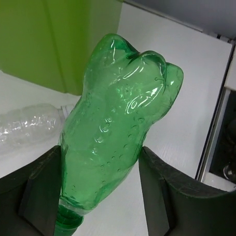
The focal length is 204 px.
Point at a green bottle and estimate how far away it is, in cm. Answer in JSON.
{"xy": [119, 125], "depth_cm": 12.5}
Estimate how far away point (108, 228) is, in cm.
33.5
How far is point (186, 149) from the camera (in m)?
0.40
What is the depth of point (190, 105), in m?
0.43
